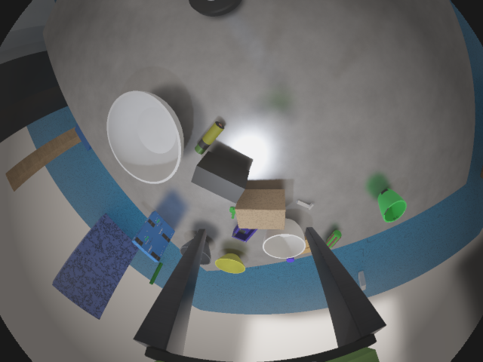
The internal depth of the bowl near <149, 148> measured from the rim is 0.058 meters.
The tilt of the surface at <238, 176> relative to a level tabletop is 90 degrees.
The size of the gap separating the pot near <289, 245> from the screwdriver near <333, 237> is 0.083 meters.
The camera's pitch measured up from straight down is 35 degrees.
